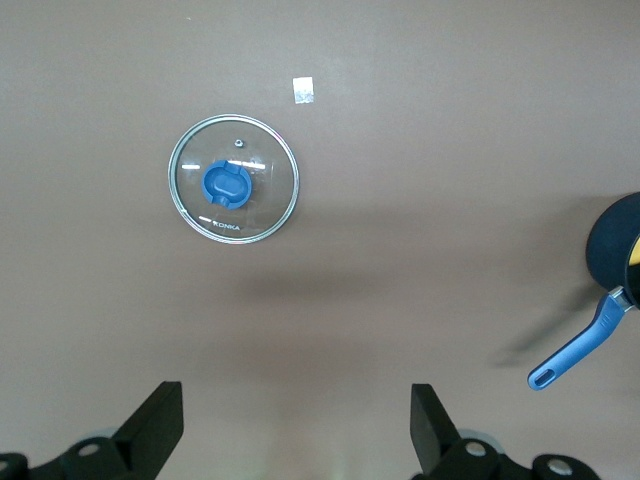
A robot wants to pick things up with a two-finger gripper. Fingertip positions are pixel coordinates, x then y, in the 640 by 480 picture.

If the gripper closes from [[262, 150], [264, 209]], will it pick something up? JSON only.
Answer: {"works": false, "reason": "slips"}

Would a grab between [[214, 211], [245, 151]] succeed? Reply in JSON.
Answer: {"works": true}

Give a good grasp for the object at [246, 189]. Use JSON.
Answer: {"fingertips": [[213, 154], [248, 209]]}

